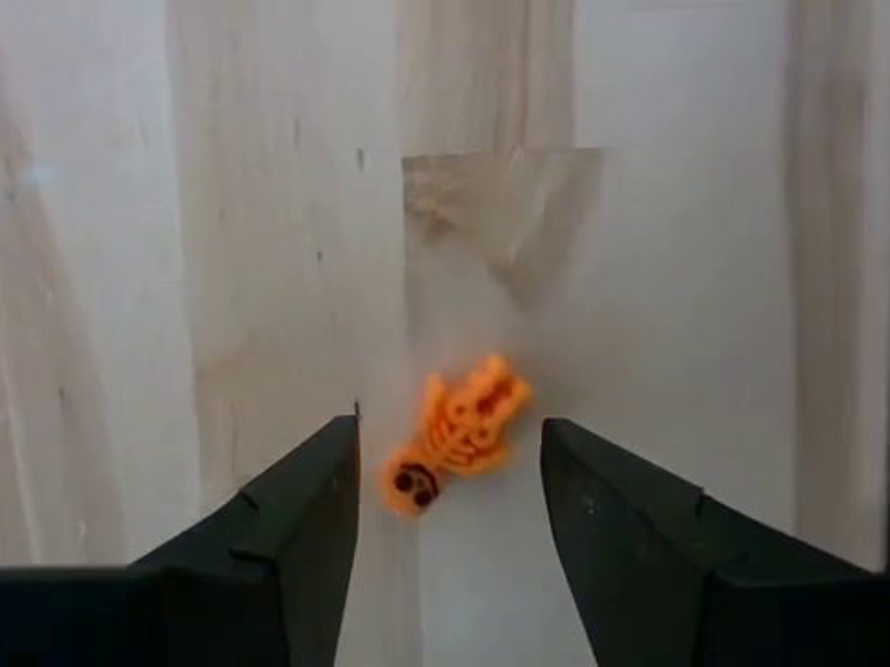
the orange skeleton trinket at pixel 455,434 depth value: 112mm
